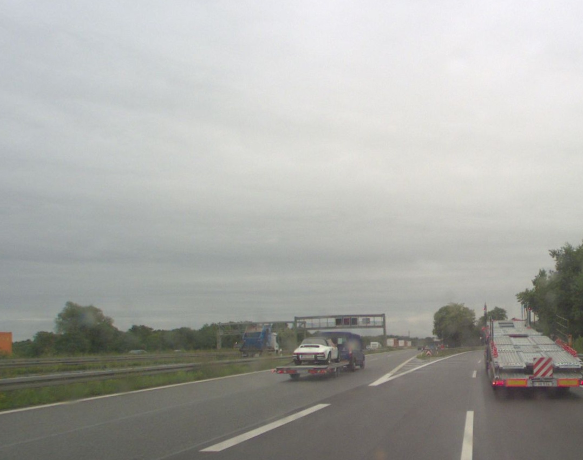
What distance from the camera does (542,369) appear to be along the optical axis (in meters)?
11.7

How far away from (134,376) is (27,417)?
7.12m

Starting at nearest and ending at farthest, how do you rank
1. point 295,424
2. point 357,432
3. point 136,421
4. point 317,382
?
1. point 357,432
2. point 295,424
3. point 136,421
4. point 317,382

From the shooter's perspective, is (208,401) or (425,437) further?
(208,401)

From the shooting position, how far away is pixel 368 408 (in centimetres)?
1229

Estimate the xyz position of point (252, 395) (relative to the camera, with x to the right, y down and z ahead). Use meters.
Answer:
(-1.16, 5.05, 16.58)

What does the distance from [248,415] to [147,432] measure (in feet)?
7.90

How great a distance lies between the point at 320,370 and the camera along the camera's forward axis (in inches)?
837

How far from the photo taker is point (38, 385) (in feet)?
54.1

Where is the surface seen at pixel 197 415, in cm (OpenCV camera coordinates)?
(-200, 404, 1198)

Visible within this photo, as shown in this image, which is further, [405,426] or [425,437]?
[405,426]

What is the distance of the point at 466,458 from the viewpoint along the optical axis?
617 cm

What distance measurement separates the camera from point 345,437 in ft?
27.0

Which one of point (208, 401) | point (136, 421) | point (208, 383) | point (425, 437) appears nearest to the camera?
point (425, 437)

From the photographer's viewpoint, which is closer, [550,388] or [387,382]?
[550,388]

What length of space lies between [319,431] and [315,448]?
1508mm

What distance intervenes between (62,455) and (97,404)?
7.57 metres

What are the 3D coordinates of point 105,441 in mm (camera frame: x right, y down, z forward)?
(-2932, 3448, 9216)

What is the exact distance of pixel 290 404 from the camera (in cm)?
1367

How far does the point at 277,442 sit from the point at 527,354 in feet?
31.4

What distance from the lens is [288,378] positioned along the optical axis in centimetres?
2317

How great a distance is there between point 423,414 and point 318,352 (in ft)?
39.9

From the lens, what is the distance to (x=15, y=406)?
1513 centimetres
